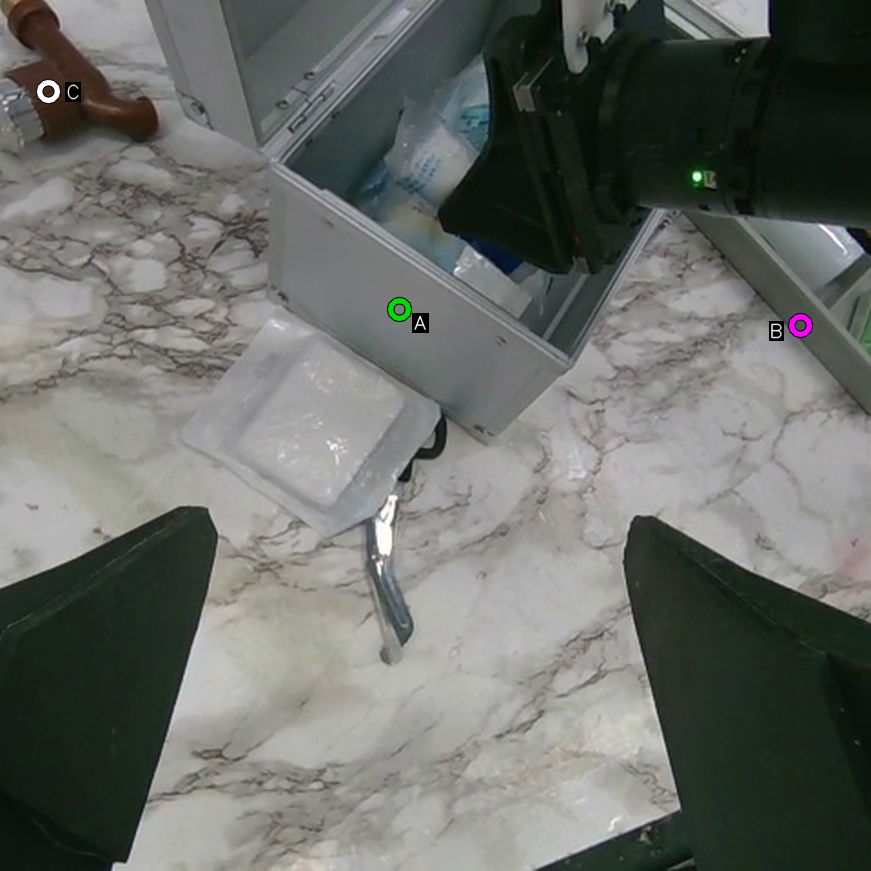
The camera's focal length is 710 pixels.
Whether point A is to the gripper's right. No
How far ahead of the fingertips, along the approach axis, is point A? 191 mm
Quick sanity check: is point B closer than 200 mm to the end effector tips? No
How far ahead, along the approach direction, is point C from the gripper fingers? 312 mm
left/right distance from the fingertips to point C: 208 mm to the left
